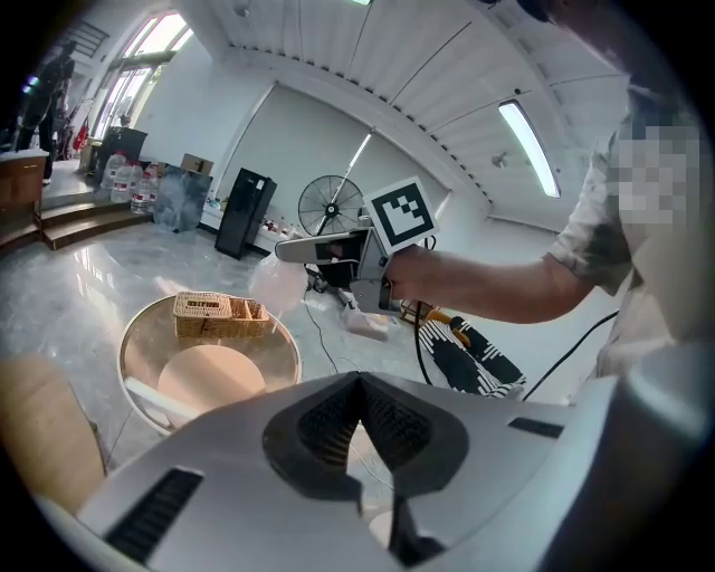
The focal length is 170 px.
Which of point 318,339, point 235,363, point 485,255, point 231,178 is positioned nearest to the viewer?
point 235,363

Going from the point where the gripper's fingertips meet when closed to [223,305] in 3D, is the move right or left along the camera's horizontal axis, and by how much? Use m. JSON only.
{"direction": "left", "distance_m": 0.491}

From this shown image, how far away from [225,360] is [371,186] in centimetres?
304.5

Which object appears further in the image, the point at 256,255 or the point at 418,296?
the point at 256,255

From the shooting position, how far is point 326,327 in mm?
1805

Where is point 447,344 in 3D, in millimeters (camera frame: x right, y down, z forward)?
(1428, 952, 2439)

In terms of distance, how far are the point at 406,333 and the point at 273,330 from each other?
2490 millimetres

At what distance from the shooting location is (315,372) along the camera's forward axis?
1.196 m

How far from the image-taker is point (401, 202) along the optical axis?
0.153 metres

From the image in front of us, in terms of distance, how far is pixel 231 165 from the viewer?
202.8cm

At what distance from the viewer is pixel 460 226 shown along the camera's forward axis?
316.4 centimetres

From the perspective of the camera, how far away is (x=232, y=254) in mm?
1947

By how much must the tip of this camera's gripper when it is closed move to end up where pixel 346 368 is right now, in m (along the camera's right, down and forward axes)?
(-0.109, 0.690, 1.311)

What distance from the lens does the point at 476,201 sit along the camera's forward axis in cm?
288.4

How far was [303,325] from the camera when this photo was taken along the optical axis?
1627 millimetres

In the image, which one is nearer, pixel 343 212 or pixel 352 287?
pixel 352 287

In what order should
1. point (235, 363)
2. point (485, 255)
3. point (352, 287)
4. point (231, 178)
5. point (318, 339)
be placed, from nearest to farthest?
point (352, 287) → point (235, 363) → point (318, 339) → point (231, 178) → point (485, 255)

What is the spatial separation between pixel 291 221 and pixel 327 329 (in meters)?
1.928

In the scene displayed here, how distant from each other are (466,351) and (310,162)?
3.955 metres

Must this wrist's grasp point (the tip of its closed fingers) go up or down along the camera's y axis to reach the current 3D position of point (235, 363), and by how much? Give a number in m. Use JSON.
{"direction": "down", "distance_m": 0.326}

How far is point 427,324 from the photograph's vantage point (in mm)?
2872

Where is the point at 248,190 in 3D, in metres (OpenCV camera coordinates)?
(-1.345, -1.168, 1.701)

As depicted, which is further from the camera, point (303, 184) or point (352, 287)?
point (303, 184)

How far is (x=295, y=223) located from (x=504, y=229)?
4.072m

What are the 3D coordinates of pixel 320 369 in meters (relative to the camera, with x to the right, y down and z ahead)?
(-0.303, 0.670, 1.247)

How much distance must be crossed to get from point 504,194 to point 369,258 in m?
3.840

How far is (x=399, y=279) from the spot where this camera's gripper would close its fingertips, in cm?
11.5
